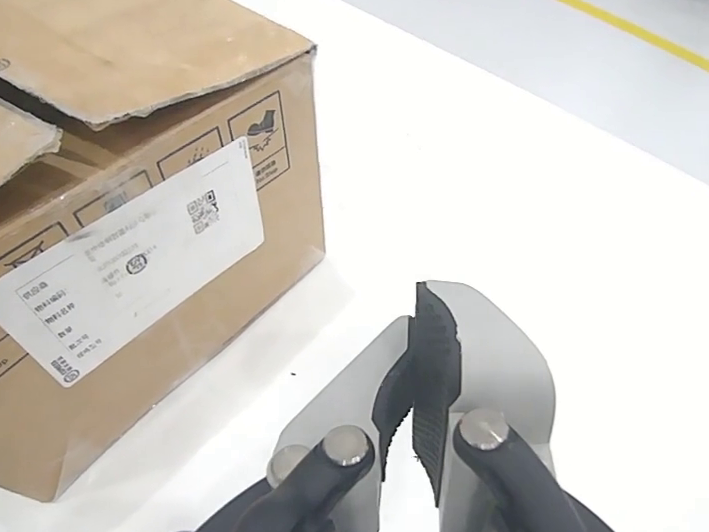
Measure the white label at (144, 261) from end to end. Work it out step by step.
Real size ≈ 12.6 cm
Endpoints: (17, 342), (256, 192)
Size in pixels = √((256 − 17)² + (342 − 192)²) = 282 px
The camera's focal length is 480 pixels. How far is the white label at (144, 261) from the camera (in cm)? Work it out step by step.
Depth = focal length × real size / size in pixels = 480 × 12.6 / 282 = 21.4 cm
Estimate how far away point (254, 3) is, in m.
0.549
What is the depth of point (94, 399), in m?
0.247
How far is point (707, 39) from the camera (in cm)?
197.9
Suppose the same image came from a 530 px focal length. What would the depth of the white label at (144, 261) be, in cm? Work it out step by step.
Depth = focal length × real size / size in pixels = 530 × 12.6 / 282 = 23.7 cm
